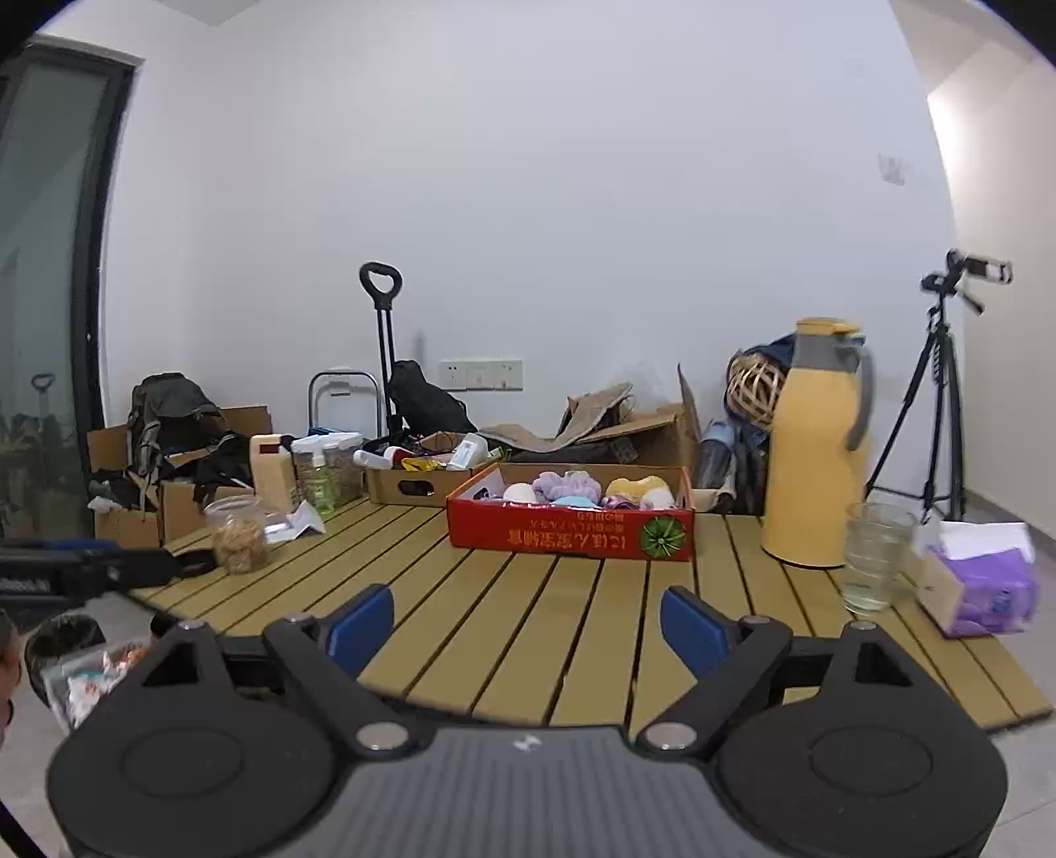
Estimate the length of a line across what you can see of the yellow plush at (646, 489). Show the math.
Real size ≈ 10.2 cm
Opposite edges: (605, 492), (669, 488)
Size in the image = √((669 - 605)² + (492 - 488)²) = 64 px
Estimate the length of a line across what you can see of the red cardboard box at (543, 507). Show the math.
Real size ≈ 32.3 cm
Opposite edges: (447, 503), (693, 515)
Size in the image = √((693 - 447)² + (515 - 503)²) = 246 px
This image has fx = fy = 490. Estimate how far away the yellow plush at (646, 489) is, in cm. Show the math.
Depth = focal length · real size / size in the image = 490 · 10.2 / 64 = 78.1 cm
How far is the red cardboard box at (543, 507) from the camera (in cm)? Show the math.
Depth = focal length · real size / size in the image = 490 · 32.3 / 246 = 64.3 cm
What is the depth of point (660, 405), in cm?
125.7
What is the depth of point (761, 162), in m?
1.082
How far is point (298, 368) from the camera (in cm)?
158.6
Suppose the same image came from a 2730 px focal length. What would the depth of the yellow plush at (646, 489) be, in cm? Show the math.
Depth = focal length · real size / size in the image = 2730 · 10.2 / 64 = 435.1 cm
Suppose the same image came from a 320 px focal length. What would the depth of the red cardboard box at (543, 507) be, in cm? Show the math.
Depth = focal length · real size / size in the image = 320 · 32.3 / 246 = 42.0 cm
